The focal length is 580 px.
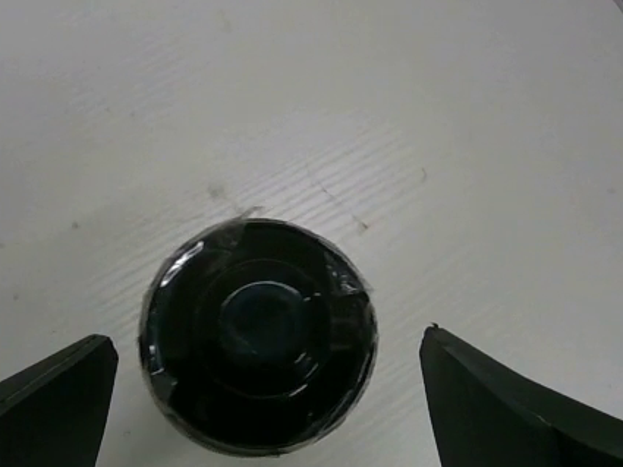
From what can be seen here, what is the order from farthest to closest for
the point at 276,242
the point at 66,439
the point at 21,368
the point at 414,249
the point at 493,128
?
the point at 493,128
the point at 414,249
the point at 21,368
the point at 276,242
the point at 66,439

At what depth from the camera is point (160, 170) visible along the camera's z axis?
0.826 ft

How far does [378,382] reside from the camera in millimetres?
243

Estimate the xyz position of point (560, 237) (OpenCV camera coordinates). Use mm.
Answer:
(115, 2, 272)

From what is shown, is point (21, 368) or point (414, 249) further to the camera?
point (414, 249)

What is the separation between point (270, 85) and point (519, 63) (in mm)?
124

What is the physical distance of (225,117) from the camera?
262 mm

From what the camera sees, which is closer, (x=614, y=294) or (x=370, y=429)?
(x=370, y=429)

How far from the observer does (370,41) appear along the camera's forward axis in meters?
0.282

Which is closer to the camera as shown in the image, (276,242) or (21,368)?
(276,242)

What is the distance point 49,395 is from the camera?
0.106 m

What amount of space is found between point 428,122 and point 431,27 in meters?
0.050

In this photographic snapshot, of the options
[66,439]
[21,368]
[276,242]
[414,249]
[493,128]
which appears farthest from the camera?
[493,128]

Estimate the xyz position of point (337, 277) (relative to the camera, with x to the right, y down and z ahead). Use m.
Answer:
(0.006, 0.011, 0.137)

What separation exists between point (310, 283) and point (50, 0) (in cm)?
21.1

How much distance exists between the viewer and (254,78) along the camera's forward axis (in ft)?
0.882

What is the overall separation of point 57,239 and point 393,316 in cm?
14.7

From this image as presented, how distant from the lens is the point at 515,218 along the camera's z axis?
0.271 metres

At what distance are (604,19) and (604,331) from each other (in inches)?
6.28

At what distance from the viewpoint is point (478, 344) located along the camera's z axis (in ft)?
0.831

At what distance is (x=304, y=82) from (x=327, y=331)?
0.167 meters

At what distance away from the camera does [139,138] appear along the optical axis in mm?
254

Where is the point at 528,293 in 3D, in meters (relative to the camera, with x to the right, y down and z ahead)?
(0.098, 0.027, 0.262)
